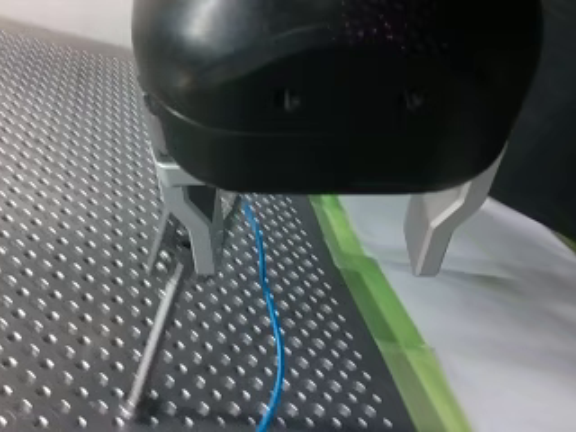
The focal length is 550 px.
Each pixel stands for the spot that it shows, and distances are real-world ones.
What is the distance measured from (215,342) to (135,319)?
2.23 inches

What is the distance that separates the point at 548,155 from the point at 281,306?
1.820 ft

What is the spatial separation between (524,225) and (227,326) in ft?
1.890

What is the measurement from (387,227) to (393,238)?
22 mm

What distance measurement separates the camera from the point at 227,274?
1.460ft

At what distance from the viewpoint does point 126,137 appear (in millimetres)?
583

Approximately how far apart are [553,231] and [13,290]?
741 mm

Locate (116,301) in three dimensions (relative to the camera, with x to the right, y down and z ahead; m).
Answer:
(-0.121, 0.060, 0.382)

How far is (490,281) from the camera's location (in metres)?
0.608

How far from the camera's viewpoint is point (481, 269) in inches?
24.70

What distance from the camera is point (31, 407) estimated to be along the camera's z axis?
291 mm

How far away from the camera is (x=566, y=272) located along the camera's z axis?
71.1cm

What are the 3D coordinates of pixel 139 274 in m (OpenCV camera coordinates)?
(-0.112, 0.044, 0.409)

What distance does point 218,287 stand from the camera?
0.429 m

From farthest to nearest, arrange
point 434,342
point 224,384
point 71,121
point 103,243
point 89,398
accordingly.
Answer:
point 71,121, point 434,342, point 103,243, point 224,384, point 89,398

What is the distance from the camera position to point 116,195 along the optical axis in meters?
0.488

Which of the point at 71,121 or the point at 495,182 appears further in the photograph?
the point at 495,182

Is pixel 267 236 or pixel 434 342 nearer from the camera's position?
pixel 434 342

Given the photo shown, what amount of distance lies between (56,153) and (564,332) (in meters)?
0.543

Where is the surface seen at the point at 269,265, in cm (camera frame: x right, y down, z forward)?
(-1.7, 4.3, 47.7)

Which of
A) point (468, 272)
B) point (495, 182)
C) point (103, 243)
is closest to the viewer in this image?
point (103, 243)

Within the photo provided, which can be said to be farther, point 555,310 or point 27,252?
point 555,310

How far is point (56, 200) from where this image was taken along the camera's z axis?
17.70 inches
